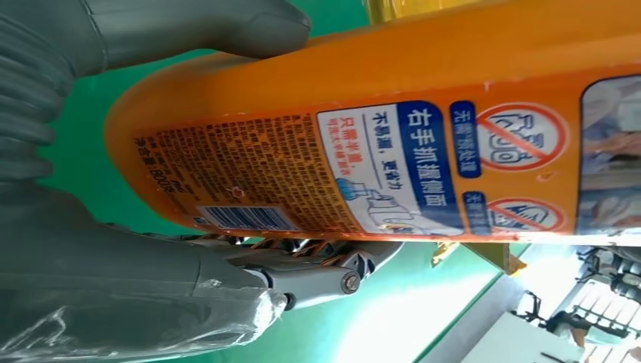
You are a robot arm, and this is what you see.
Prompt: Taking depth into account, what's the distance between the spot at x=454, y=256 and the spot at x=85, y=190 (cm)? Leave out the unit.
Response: 44.7

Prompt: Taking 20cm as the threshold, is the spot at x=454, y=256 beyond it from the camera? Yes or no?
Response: Yes.

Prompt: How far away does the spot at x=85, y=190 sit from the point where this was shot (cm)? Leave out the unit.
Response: 18.3

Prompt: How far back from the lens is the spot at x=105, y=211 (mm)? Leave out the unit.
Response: 192

